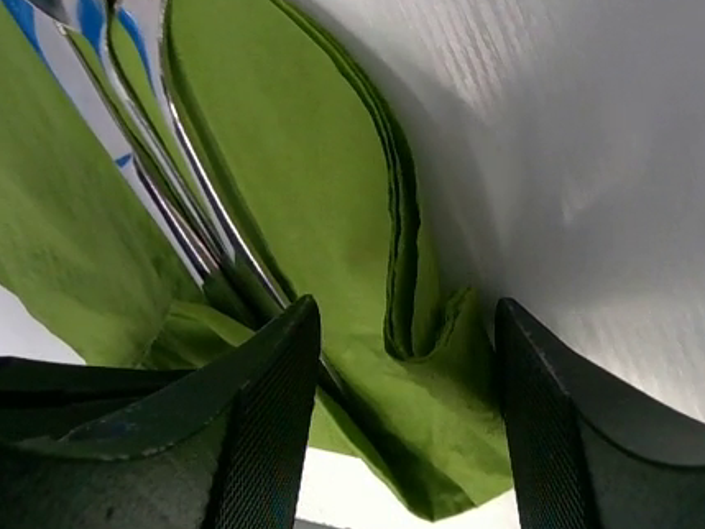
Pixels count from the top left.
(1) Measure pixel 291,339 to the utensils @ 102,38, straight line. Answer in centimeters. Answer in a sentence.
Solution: The direct distance between pixel 291,339 and the utensils @ 102,38 works out to 9.5 cm.
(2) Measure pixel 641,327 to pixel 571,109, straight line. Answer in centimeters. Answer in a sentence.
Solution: The direct distance between pixel 641,327 and pixel 571,109 works out to 5.0 cm.
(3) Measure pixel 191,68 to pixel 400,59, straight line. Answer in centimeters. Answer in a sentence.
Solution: The direct distance between pixel 191,68 and pixel 400,59 works out to 5.7 cm.
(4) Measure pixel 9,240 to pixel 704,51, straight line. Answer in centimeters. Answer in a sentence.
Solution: The direct distance between pixel 9,240 and pixel 704,51 works out to 25.6 cm.
